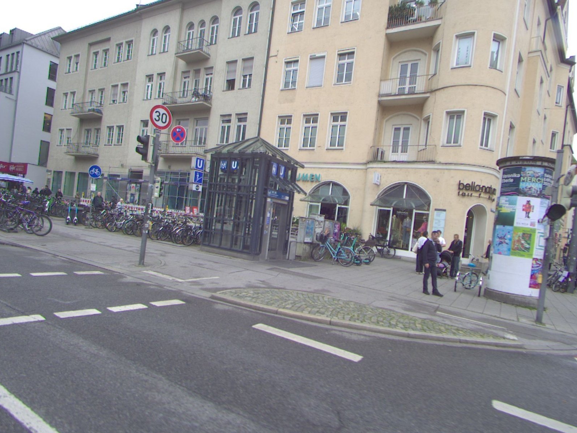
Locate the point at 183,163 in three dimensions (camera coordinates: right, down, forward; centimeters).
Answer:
(-847, -411, 2900)

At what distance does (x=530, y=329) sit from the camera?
7281 millimetres

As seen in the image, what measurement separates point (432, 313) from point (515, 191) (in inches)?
207

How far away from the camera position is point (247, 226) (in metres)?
12.1

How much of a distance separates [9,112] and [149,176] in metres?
28.6

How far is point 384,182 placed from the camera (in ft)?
64.4

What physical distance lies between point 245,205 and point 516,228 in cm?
836

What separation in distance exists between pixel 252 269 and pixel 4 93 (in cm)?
5115

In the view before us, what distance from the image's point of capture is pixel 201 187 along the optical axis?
21859mm

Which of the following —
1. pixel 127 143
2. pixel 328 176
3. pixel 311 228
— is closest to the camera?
pixel 311 228

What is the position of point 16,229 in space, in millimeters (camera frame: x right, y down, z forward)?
(-9686, 445, 12752)

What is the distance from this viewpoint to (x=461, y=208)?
17.6 metres

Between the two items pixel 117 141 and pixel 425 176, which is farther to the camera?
pixel 117 141

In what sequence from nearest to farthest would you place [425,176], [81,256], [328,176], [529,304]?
[81,256]
[529,304]
[425,176]
[328,176]

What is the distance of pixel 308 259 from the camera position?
1402 centimetres

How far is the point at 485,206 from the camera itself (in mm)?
17836

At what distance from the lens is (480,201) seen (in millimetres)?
17626

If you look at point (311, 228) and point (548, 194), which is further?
point (311, 228)

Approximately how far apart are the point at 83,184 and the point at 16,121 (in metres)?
17.6

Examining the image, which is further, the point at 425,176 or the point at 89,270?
the point at 425,176

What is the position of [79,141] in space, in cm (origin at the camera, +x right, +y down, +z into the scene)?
(-2203, -763, 3794)

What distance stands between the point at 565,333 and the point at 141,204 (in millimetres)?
30207

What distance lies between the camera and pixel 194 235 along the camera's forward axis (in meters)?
14.3
